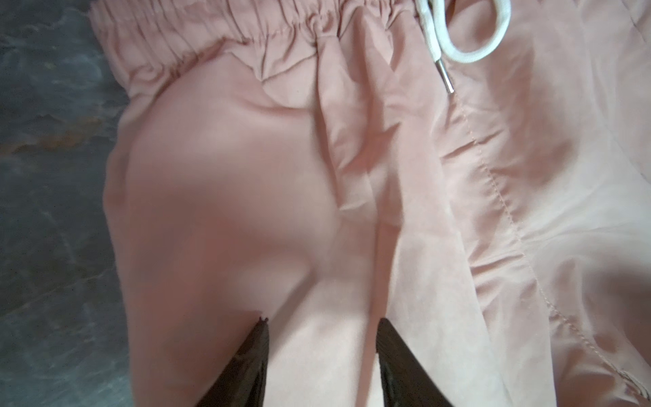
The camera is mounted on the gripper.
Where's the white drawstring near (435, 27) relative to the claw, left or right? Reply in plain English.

To bring the tool in line with the white drawstring near (435, 27), nudge it right.

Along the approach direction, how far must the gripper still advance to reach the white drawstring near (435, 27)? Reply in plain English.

Only counting the approach direction, the white drawstring near (435, 27) is forward of the fingertip plane by 0.080 meters.

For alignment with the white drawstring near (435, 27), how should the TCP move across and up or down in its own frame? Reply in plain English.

Aligning the claw with the white drawstring near (435, 27) in the tool frame takes 0.059 meters to the right and 0.110 meters up.

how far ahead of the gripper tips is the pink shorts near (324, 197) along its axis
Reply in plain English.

Looking down the gripper's axis, the fingertips are behind the pink shorts near (324, 197) by 0.035 meters.

